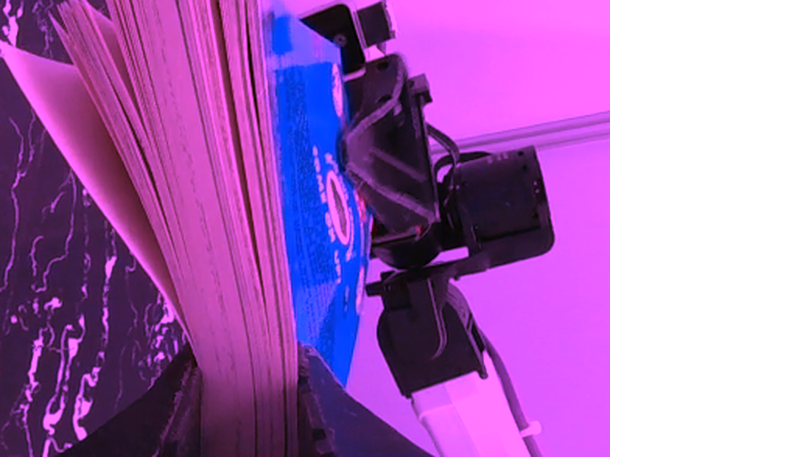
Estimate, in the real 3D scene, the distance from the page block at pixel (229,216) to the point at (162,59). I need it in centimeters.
3.1
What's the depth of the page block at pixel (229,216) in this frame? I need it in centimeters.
11.9
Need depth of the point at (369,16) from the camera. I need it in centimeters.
37.6
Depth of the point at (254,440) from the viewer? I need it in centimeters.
12.3
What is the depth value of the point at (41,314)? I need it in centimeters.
54.3
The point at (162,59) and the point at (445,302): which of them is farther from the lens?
point at (445,302)
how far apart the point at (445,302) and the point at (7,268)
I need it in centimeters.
37.3
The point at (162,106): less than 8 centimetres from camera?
No.
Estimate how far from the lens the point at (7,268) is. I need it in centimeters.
51.4
